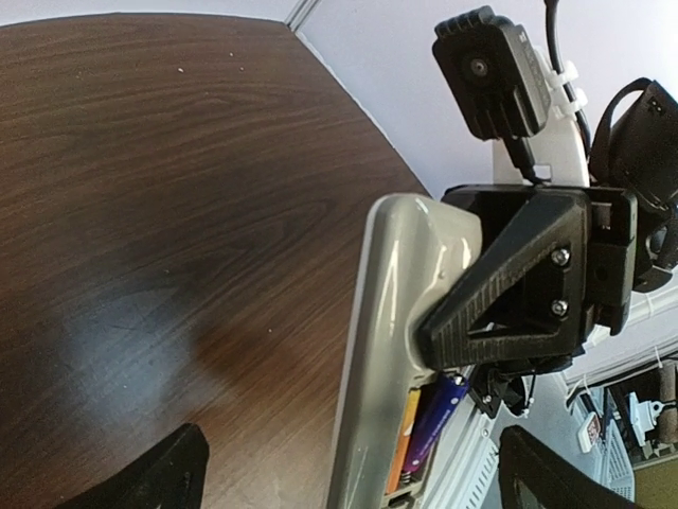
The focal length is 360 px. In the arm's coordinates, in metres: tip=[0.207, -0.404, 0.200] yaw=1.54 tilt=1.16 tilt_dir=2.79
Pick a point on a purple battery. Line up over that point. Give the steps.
Purple battery: at (450, 387)
Spot straight below the gripper: (198, 462)
Offset right in the picture ≈ 0.029 m
Offset up in the picture ≈ 0.020 m
Picture right, in the arm's axes = (cos(yaw), sin(yaw)) = (cos(1.54), sin(1.54)) = (0.031, 1.000)
Picture up, in the arm's axes = (-sin(yaw), cos(yaw)) = (-1.000, 0.031)
Move = offset right × picture right + offset up × picture up = 0.029 × (0.031, 1.000) + 0.020 × (-1.000, 0.031) = (-0.019, 0.030) m
New position = tip + move = (0.207, -0.404) + (-0.019, 0.030) = (0.188, -0.374) m
Length of the move = √((-0.019)² + 0.030²) = 0.036 m
Lined up before the move (within 0.02 m)? 0.036 ≥ 0.02, so no
